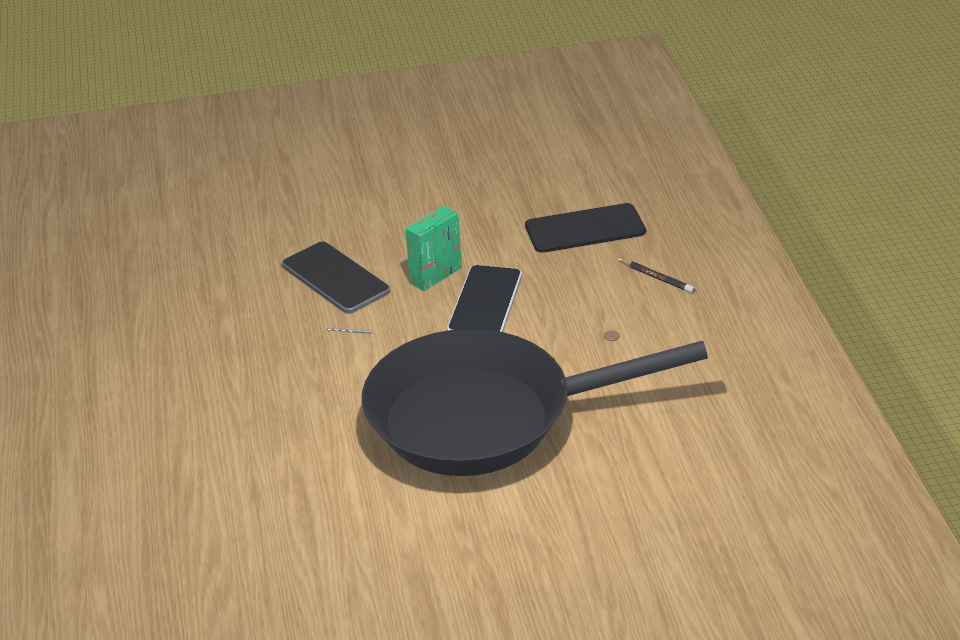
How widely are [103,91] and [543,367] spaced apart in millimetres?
2389

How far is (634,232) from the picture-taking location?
239.5 centimetres

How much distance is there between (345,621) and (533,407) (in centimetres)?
38.8

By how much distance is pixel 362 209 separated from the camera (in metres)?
2.48

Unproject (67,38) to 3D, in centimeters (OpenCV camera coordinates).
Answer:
(-102.5, -69.9, 446.1)

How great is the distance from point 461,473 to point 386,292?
36.8cm

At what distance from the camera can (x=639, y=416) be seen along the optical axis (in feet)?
6.91

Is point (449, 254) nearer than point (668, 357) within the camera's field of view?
No

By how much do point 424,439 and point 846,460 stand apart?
0.48 metres

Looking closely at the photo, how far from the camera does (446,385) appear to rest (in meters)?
2.16

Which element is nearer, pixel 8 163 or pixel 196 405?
pixel 196 405

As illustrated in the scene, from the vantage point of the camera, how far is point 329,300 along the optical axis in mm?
2312

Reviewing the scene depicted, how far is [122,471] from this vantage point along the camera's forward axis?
2.07 m

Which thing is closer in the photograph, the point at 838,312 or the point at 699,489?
the point at 699,489

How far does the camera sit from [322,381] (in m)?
2.19

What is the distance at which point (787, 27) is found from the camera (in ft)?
14.23

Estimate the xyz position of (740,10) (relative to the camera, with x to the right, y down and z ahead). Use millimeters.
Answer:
(641, -761, 4418)
